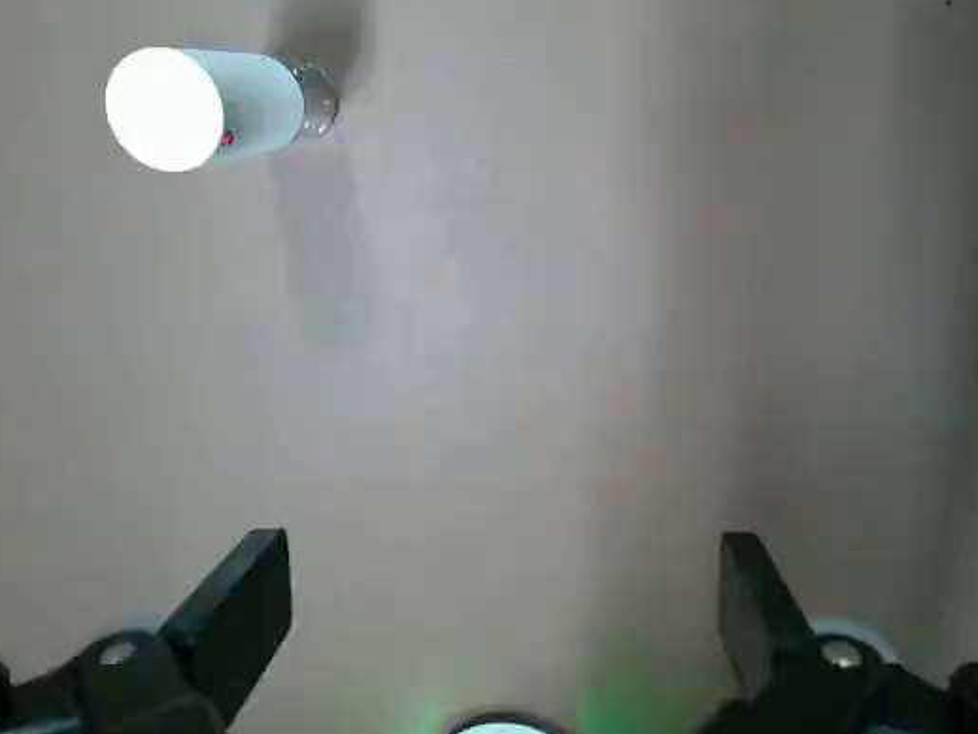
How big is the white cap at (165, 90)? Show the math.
Actual size ≈ 5.9 cm
Opposite edges: (165, 48), (165, 170)
Size in pixels = 170 − 48 = 122 px
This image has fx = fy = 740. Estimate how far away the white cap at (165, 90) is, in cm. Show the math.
Depth = focal length × actual size / size in pixels = 740 × 5.9 / 122 = 35.8 cm
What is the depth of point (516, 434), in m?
0.60
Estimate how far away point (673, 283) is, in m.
0.56
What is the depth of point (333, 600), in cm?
65.5
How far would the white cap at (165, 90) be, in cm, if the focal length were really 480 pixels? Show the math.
Depth = focal length × actual size / size in pixels = 480 × 5.9 / 122 = 23.2 cm
